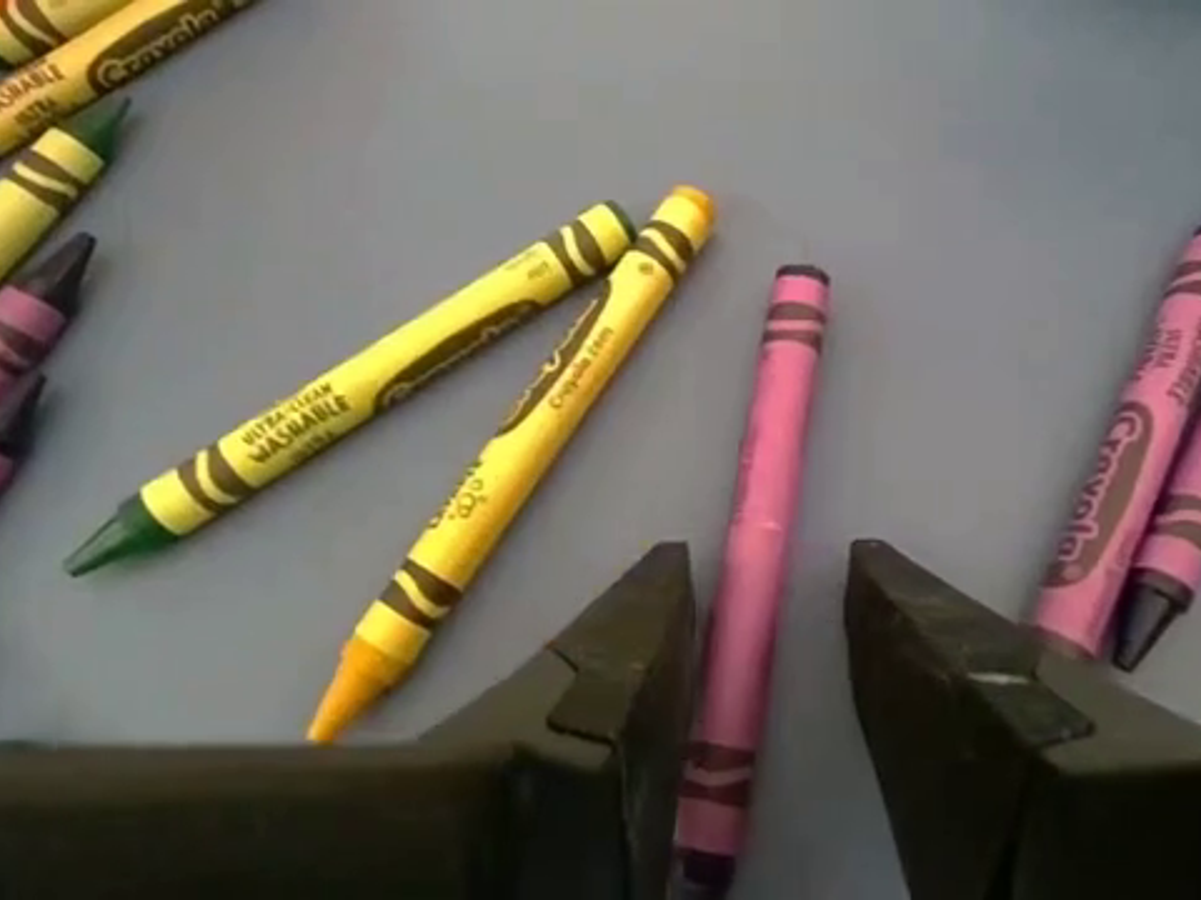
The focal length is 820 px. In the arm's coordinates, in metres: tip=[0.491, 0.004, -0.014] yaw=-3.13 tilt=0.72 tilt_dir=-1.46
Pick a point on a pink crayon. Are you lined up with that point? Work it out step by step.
Pink crayon: pixel (751, 523)
Where the gripper would land if lowered straight down: (772, 585)
Offset right in the image: about -0.002 m
Offset up in the image: about 0.006 m
Image right, in the arm's axes = (cos(yaw), sin(yaw)) = (cos(-3.13), sin(-3.13)) = (-1.000, -0.012)
Image up, in the arm's axes = (-sin(yaw), cos(yaw)) = (0.012, -1.000)
Move = offset right * image right + offset up * image up = -0.002 * (-1.000, -0.012) + 0.006 * (0.012, -1.000) = (0.002, -0.006) m
Goal = tip + move = (0.491, 0.004) + (0.002, -0.006) = (0.493, -0.002) m
Distance to move = sqrt(0.002^2 + (-0.006)^2) = 0.006 m
Lined up (within 0.02 m)? 0.006 < 0.02, so yes
